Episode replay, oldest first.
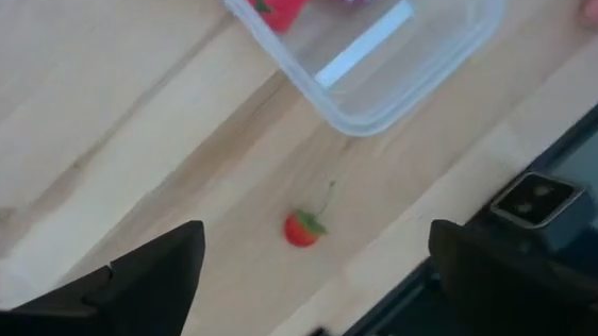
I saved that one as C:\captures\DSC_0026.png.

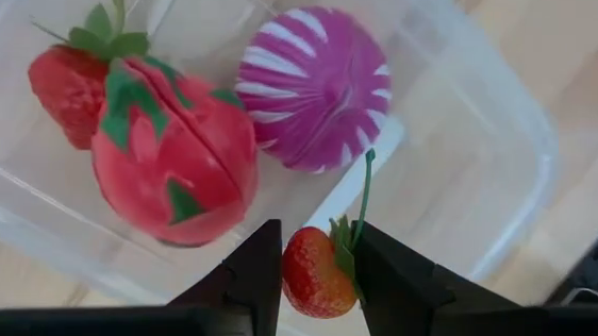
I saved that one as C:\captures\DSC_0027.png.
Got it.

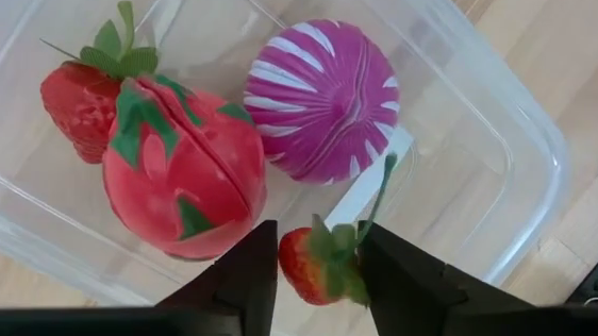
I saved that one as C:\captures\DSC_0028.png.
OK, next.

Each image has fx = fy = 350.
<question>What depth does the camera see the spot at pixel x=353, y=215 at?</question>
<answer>around 160 millimeters</answer>
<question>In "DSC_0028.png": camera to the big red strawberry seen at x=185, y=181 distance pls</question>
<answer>around 83 millimeters</answer>
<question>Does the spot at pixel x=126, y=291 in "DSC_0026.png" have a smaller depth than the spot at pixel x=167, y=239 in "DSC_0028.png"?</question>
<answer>yes</answer>
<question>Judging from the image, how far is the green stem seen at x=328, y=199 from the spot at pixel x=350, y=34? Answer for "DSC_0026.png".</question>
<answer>around 115 millimeters</answer>
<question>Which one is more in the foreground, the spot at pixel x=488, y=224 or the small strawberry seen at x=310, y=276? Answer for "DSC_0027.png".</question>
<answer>the small strawberry seen at x=310, y=276</answer>
